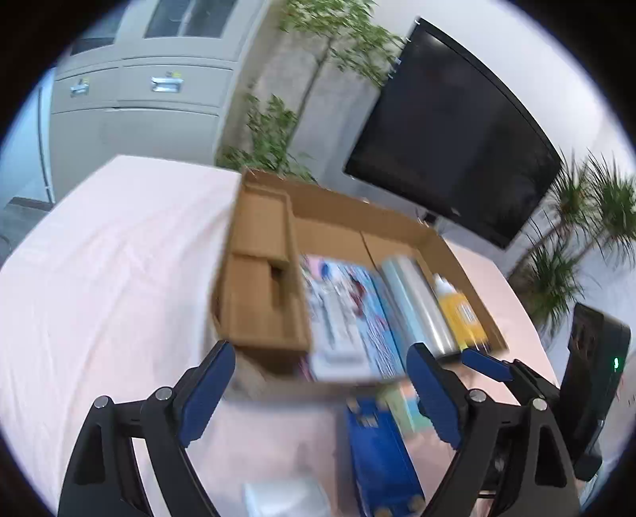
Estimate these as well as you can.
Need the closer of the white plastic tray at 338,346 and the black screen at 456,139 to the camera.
The white plastic tray

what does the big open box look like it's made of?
brown cardboard

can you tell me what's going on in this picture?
a robot gripper is over a table with a pale cloth, where an open box holds a few items, with a dark screen, plants and a cabinet behind it.

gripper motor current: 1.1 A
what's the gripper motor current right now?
1.1 A

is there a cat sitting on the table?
no, there's no cat

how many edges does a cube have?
12 edges

